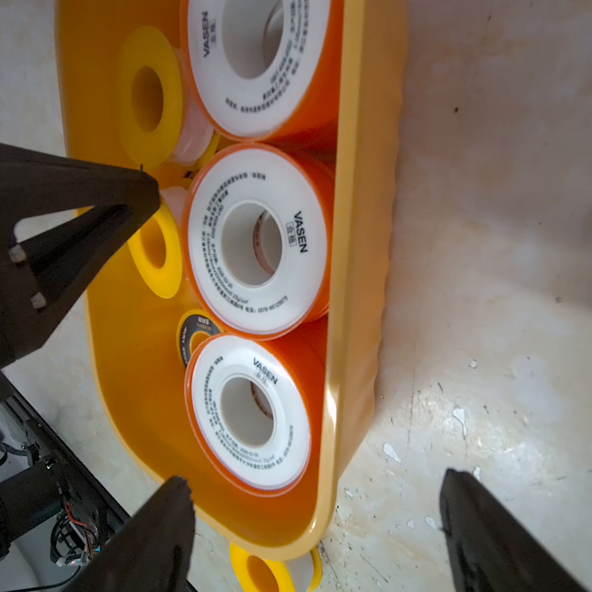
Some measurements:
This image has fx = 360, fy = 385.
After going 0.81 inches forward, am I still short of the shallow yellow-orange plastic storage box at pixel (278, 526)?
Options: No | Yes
Yes
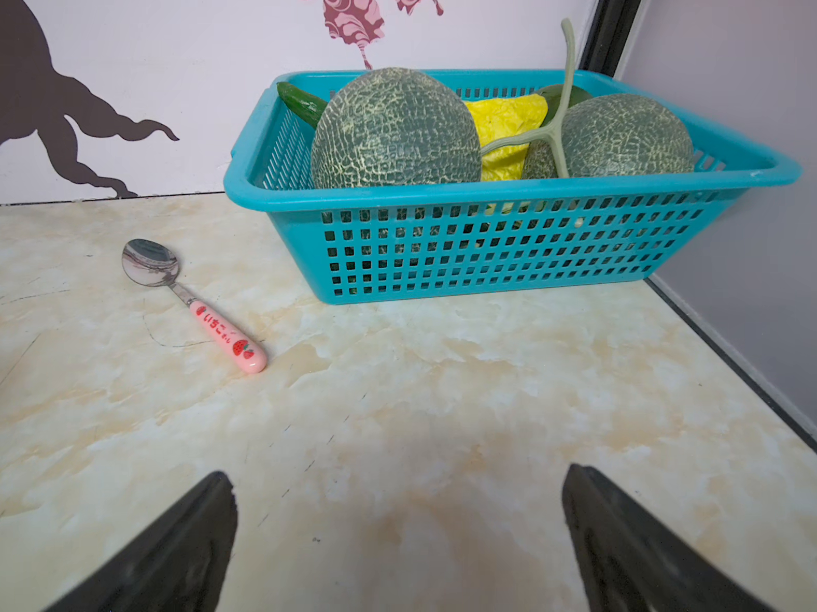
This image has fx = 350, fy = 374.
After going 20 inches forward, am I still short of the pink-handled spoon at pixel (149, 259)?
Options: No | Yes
No
